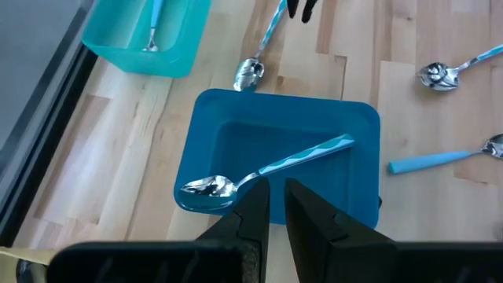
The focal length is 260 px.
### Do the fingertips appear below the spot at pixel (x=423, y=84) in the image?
yes

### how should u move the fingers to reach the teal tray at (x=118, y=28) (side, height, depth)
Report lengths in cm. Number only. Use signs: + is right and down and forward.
[-20.7, -8.7, +30.2]

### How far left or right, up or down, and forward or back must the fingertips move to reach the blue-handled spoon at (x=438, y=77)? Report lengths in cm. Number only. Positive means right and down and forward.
[+21.3, -2.7, +21.8]

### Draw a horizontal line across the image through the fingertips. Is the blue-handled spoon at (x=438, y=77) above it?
yes

